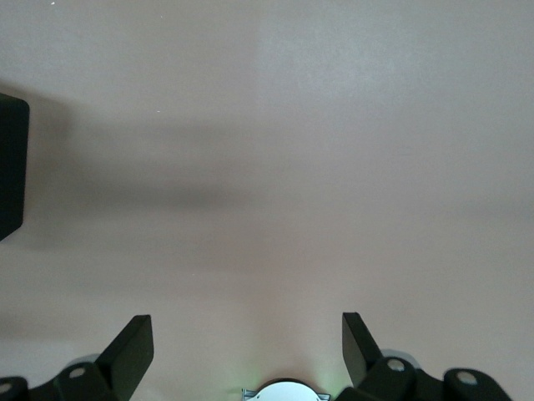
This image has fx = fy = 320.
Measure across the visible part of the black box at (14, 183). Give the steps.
Real size ≈ 21.6 cm
Edges: (14, 98), (14, 230)
Apparent size = 230 − 98 = 132 px
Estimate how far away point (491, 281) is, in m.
0.591
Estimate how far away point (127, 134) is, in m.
0.506
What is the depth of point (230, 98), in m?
0.489
